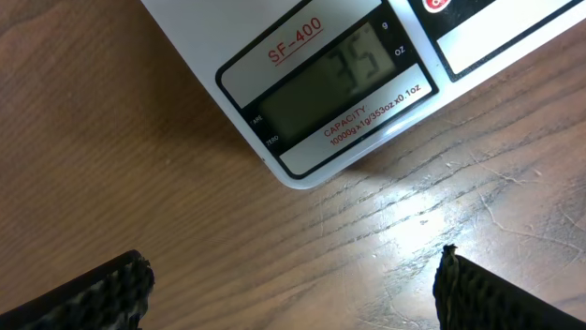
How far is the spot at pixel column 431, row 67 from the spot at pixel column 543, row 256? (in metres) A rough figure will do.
It comes to 0.11 metres.
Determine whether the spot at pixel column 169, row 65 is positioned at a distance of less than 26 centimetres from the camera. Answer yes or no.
Yes
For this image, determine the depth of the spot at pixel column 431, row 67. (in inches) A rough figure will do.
It's 4 inches away.
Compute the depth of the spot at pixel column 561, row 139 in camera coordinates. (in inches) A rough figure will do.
5 inches from the camera.
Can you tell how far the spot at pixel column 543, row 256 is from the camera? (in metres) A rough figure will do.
Its depth is about 0.14 metres.
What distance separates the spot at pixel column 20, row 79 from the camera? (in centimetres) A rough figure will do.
That's 15 centimetres.
